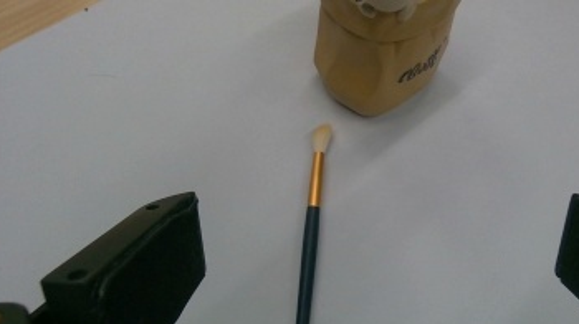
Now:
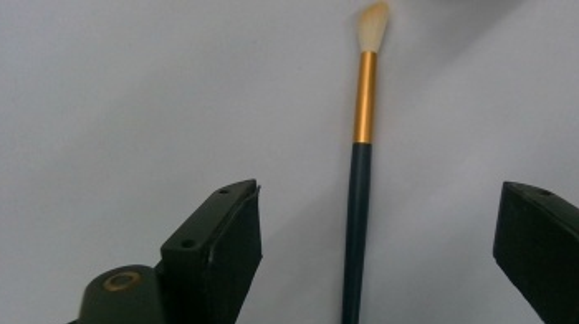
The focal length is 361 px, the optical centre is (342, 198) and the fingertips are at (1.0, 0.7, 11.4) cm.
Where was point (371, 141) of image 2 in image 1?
[320, 205]
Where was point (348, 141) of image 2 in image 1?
[303, 207]
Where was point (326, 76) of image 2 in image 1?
[290, 167]
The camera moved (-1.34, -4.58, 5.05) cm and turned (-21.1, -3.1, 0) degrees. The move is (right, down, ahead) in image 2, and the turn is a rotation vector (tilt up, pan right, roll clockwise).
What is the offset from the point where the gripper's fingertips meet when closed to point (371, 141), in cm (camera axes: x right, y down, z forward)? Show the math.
Same point in image 1: (320, 205)
Lens distortion: small
Without the rotation = (320, 205) rotated by (21.1, 3.1, 0) degrees = (339, 67)
Disparity in y = 67 - 141 = -74 px
Pixels from centre = 67 - 198 = -131 px
Depth = (focal length * move down - pixels from centre * move ahead) / disparity = (361 * (-4.58) - (-131) * 5.05) / (-74) = (-1653.38 - (-661.55)) / (-74) = -991.83 / (-74) = 13.4 cm
Right of the camera = (x - centre x) * depth / focal length = (371 - 342) * 13.4 / 361 = 1.1 cm
Down from the camera = (y - centre y) * depth / focal length = (141 - 198) * 13.4 / 361 = -2.1 cm
Offset = (right, down, depth) - fingertips = (1.1, -2.1, 13.4) - (1.0, 0.7, 11.4) = (0.1, -2.8, 2.0) cm
Between the fingers? no
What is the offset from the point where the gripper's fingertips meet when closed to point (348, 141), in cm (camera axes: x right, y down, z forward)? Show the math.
Same point in image 1: (303, 207)
Lens distortion: small
Without the rotation = (303, 207) rotated by (21.1, 3.1, 0) degrees = (321, 69)
Disparity in y = 69 - 141 = -72 px
Pixels from centre = 69 - 198 = -129 px
Depth = (focal length * move down - pixels from centre * move ahead) / disparity = (361 * (-4.58) - (-129) * 5.05) / (-72) = (-1653.38 - (-651.45)) / (-72) = -1001.93 / (-72) = 13.9 cm
Right of the camera = (x - centre x) * depth / focal length = (348 - 342) * 13.9 / 361 = 0.2 cm
Down from the camera = (y - centre y) * depth / focal length = (141 - 198) * 13.9 / 361 = -2.2 cm
Offset = (right, down, depth) - fingertips = (0.2, -2.2, 13.9) - (1.0, 0.7, 11.4) = (-0.8, -2.9, 2.5) cm
Between the fingers? no
